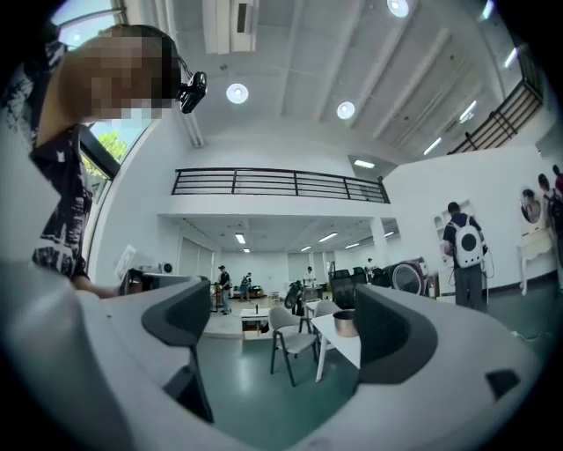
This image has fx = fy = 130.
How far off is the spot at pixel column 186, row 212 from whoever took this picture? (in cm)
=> ~242.4 cm
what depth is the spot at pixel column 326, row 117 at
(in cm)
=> ~418.9 cm
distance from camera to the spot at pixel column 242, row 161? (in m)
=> ~3.360 m
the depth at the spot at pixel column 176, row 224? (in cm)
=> ~309.1 cm
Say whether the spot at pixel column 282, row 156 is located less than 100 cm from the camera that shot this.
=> no
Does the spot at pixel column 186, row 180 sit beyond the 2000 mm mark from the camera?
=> yes
